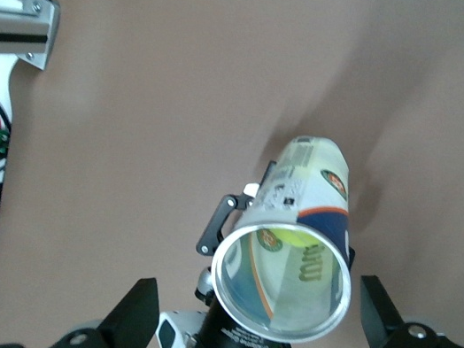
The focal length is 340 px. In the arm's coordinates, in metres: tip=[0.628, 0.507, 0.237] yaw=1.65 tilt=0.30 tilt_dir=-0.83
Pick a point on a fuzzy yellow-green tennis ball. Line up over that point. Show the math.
Fuzzy yellow-green tennis ball: pixel (295, 238)
Spot straight below the gripper: (320, 151)
Gap right in the image: about 0.003 m
Gap up in the image: about -0.018 m
Image right, in the arm's axes = (cos(yaw), sin(yaw)) = (cos(1.65), sin(1.65)) = (-0.079, 0.997)
Image up, in the arm's axes = (-sin(yaw), cos(yaw)) = (-0.997, -0.079)
Move = gap right * image right + gap up * image up = 0.003 * (-0.079, 0.997) + (-0.018) * (-0.997, -0.079) = (0.018, 0.004) m
New position = tip + move = (0.628, 0.507) + (0.018, 0.004) = (0.646, 0.511) m
Length of the move = sqrt(0.018^2 + 0.004^2) = 0.018 m
Already lined up (within 0.02 m)? 0.018 < 0.02, so yes
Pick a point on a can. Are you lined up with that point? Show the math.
Can: pixel (282, 281)
Spot straight below the gripper: (320, 151)
Gap right in the image: about -0.002 m
Gap up in the image: about -0.037 m
Image right, in the arm's axes = (cos(yaw), sin(yaw)) = (cos(1.65), sin(1.65)) = (-0.079, 0.997)
Image up, in the arm's axes = (-sin(yaw), cos(yaw)) = (-0.997, -0.079)
Move = gap right * image right + gap up * image up = -0.002 * (-0.079, 0.997) + (-0.037) * (-0.997, -0.079) = (0.037, 0.001) m
New position = tip + move = (0.628, 0.507) + (0.037, 0.001) = (0.665, 0.508) m
Length of the move = sqrt(0.037^2 + 0.001^2) = 0.037 m
Lined up (within 0.02 m)? 0.037 >= 0.02, so no
